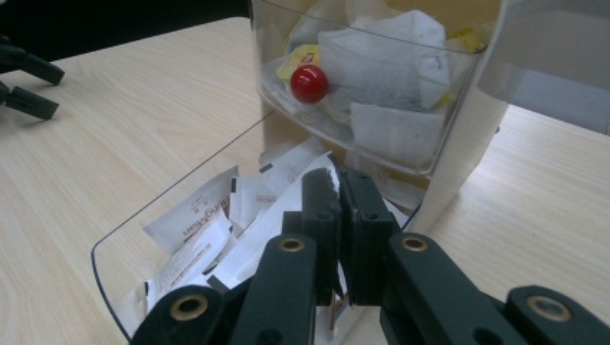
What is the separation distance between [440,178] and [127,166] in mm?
280

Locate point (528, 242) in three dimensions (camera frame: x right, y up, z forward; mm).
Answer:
(179, -56, 248)

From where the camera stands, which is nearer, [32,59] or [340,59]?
[340,59]

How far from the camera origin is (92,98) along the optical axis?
0.392 meters

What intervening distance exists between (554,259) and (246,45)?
0.504m

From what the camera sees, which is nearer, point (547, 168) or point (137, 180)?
point (137, 180)

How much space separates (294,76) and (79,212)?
0.755 feet

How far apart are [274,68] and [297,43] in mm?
26

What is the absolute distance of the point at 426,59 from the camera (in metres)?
0.118

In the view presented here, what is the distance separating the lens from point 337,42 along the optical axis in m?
0.136

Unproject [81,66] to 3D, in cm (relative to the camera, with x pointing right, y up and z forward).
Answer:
(-33.0, 15.6, 45.8)

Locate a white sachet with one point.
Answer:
[291, 206]

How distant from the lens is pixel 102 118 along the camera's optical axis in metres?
0.360

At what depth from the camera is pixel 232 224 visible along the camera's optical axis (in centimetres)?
19.3

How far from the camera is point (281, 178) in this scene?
0.208 meters

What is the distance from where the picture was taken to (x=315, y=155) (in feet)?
0.699

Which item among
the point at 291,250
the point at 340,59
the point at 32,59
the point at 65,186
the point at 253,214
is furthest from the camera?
the point at 32,59

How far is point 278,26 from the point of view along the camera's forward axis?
157 millimetres
